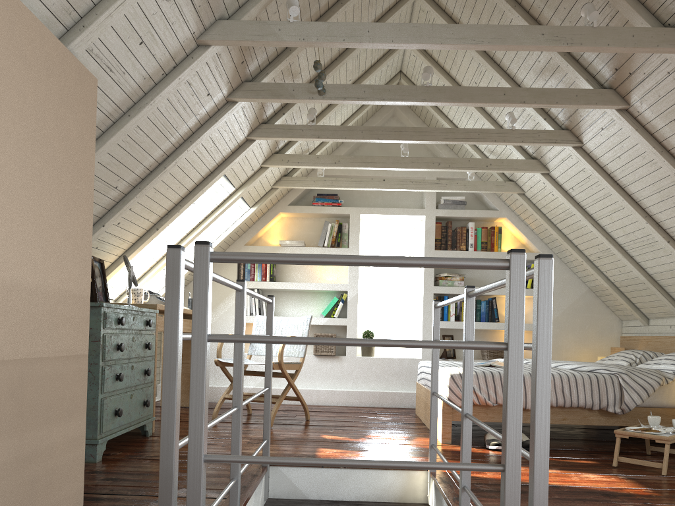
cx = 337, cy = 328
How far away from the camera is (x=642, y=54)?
2.68 metres

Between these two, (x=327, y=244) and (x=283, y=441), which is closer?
(x=283, y=441)

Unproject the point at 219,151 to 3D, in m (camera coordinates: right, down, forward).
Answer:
(-0.72, -1.08, 3.54)

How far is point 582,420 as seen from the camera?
3519mm

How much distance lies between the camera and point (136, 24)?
2.12 m

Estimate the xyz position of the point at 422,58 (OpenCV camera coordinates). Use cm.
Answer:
(64, -201, 433)

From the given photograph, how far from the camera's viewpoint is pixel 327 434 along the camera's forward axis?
373cm

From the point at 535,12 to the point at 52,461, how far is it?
308cm

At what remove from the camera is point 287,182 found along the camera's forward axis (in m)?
4.86

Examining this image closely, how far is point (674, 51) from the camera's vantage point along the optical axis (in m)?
2.44

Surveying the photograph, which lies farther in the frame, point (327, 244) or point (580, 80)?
point (327, 244)

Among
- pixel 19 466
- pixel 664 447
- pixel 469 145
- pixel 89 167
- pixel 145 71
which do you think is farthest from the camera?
pixel 469 145

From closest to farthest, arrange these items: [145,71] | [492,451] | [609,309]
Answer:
[145,71]
[492,451]
[609,309]

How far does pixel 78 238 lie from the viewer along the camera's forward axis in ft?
6.52

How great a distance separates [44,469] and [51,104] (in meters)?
1.13

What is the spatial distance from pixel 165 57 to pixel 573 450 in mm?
2987

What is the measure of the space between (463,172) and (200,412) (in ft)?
15.4

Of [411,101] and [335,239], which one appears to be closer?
[411,101]

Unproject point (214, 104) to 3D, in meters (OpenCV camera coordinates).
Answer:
(-0.64, -1.17, 3.02)

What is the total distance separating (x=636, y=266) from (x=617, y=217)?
485mm

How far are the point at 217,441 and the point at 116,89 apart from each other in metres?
1.94

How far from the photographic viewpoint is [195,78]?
2.70m

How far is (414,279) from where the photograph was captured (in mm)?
5610
